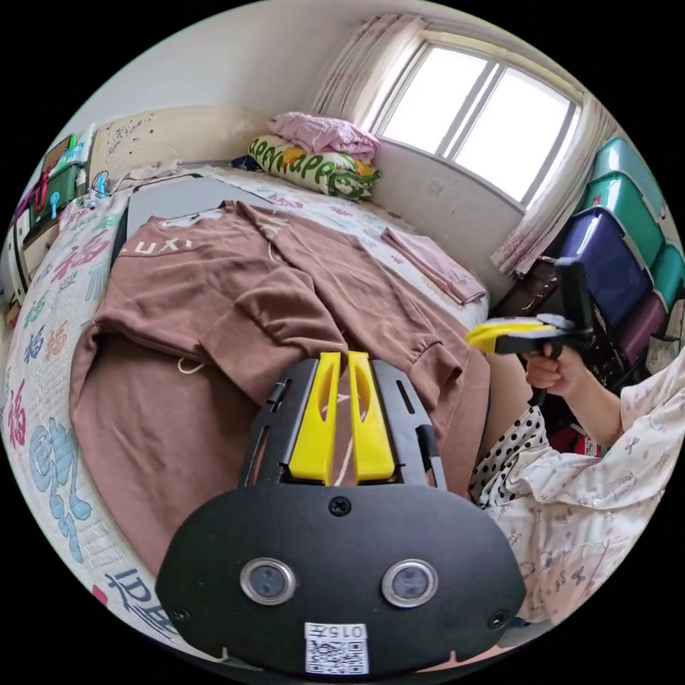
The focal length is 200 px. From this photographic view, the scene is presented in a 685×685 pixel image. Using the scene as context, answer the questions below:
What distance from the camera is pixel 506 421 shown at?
0.491 meters

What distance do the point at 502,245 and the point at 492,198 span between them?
0.488 meters

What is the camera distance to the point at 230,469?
0.186 metres

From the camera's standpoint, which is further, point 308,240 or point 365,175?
point 365,175

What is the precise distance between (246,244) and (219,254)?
3.60 inches

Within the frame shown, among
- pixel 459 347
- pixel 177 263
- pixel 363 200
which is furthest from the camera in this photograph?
pixel 363 200

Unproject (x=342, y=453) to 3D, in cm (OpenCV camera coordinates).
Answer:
(-0.3, 13.8, 24.5)

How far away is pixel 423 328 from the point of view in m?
0.487

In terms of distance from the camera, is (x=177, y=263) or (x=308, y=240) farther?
(x=308, y=240)

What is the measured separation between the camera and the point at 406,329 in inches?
18.14

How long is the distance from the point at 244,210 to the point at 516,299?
72.28 inches

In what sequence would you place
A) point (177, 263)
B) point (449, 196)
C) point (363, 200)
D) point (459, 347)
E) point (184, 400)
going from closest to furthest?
point (184, 400) → point (177, 263) → point (459, 347) → point (449, 196) → point (363, 200)

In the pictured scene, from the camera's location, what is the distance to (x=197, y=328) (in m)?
0.274

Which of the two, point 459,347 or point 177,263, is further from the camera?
point 459,347

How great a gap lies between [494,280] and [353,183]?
5.168 ft

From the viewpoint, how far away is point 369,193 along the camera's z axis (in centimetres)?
173.8

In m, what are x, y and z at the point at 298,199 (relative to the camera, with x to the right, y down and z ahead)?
(-0.286, -0.937, 1.033)

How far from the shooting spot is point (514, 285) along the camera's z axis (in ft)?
4.153

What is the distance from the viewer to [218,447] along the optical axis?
0.195 meters

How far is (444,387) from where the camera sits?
0.385 meters

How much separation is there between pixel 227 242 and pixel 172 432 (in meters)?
0.481

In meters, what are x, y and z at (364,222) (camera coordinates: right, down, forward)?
(0.131, -0.793, 1.107)

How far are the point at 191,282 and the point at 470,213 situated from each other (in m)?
2.092
